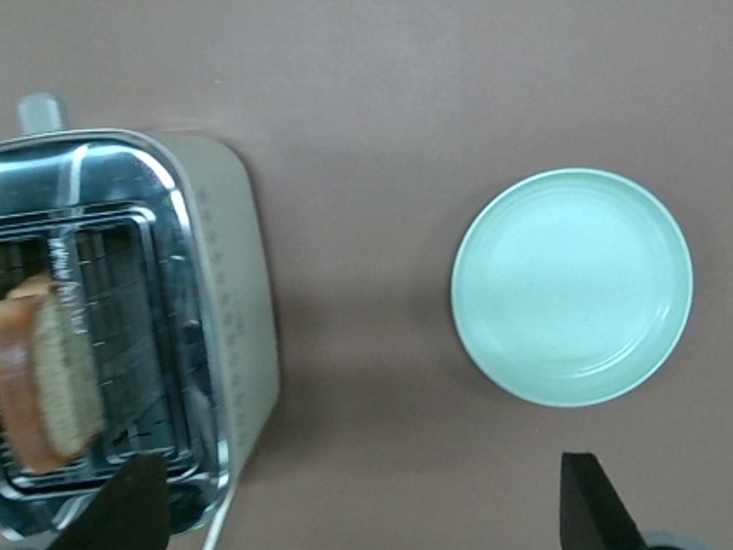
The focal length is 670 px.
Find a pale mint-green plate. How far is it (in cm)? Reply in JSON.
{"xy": [573, 284], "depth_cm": 56.4}
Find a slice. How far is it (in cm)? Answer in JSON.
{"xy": [44, 379], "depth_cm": 35.4}
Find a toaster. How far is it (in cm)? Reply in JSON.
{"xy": [139, 223], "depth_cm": 37.8}
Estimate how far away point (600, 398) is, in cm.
55.9
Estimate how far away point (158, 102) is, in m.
0.550
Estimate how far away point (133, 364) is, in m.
0.424
